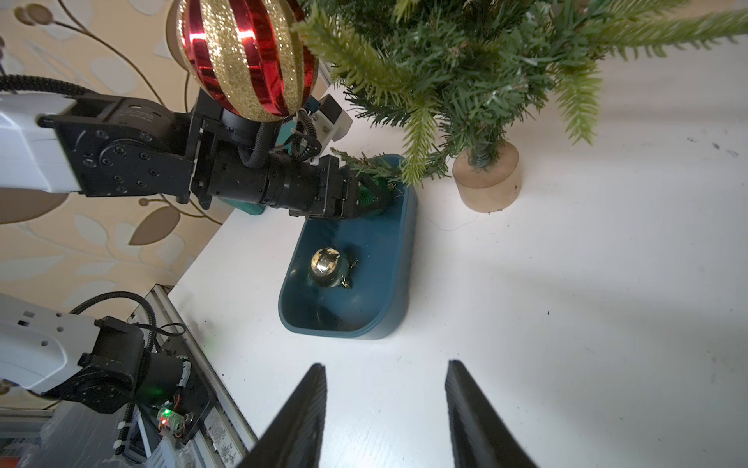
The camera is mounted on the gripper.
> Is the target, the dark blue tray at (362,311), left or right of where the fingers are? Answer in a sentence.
Relative to the end effector, the dark blue tray at (362,311) falls on the left.
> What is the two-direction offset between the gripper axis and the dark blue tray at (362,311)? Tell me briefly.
Move 2.6 cm left and 16.1 cm down.
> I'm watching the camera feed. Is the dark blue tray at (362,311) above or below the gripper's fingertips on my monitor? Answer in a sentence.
In the photo, the dark blue tray at (362,311) is above the gripper's fingertips.
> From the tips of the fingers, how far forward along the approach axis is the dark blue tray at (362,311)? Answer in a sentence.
Measured along the approach axis, the fingertips are short of the dark blue tray at (362,311) by 20.7 cm.
